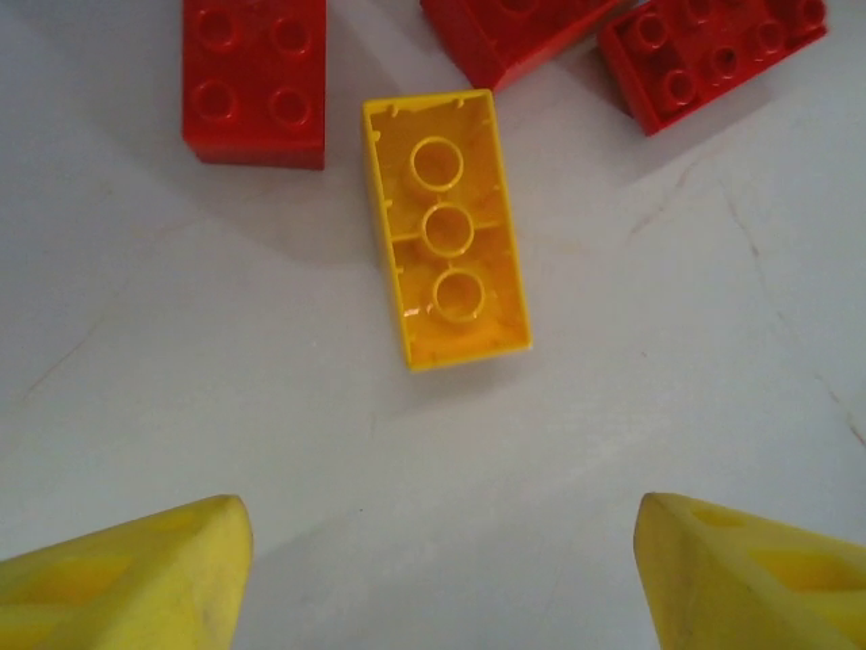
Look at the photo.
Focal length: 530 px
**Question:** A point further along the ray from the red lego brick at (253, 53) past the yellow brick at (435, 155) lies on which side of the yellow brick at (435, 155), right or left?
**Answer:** Right

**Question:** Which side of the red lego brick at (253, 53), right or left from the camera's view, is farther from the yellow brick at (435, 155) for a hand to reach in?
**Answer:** Left

